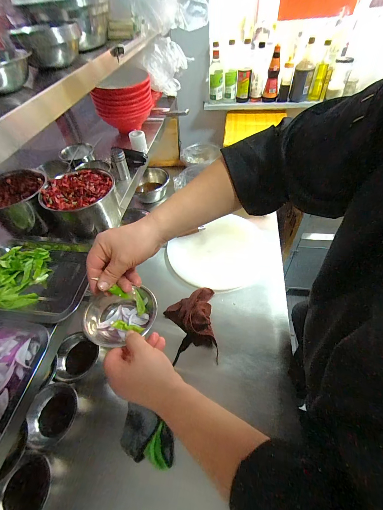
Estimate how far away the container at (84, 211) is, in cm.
54.1
